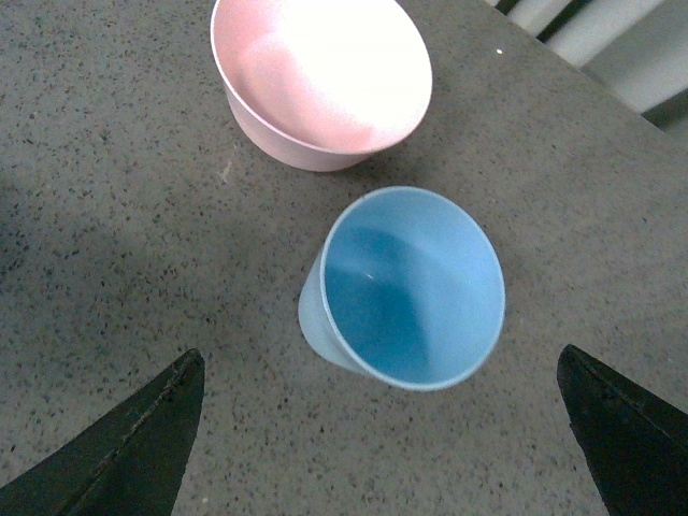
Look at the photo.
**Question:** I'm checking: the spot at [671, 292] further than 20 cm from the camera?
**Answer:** yes

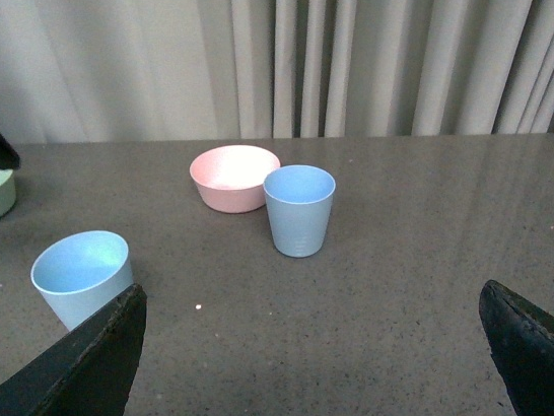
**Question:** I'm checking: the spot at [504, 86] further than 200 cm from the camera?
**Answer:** no

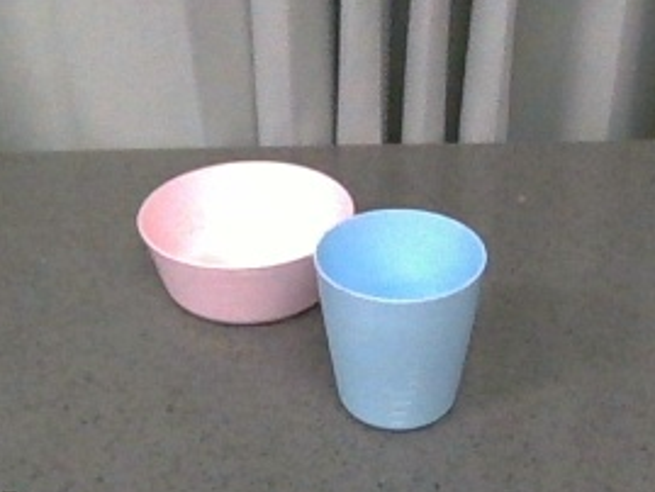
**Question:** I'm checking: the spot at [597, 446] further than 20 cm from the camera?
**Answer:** yes

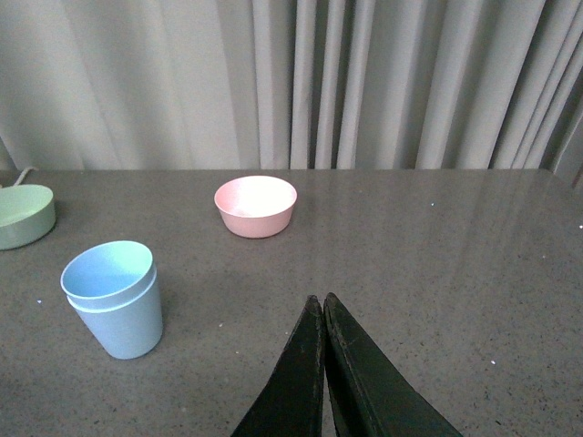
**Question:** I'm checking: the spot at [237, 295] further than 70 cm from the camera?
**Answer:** no

